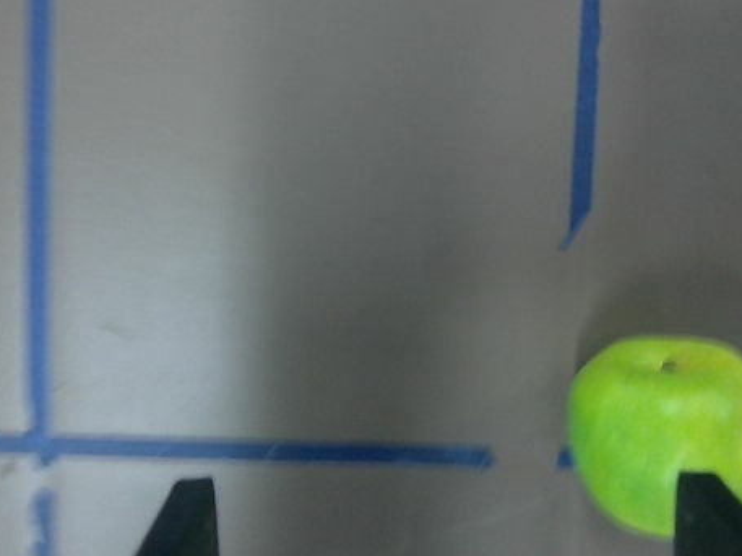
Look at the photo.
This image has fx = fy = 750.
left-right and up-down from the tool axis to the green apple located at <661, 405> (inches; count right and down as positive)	(3.7, 1.1)
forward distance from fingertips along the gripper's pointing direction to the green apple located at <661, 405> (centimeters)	12.7
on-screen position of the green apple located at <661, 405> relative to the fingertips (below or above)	above
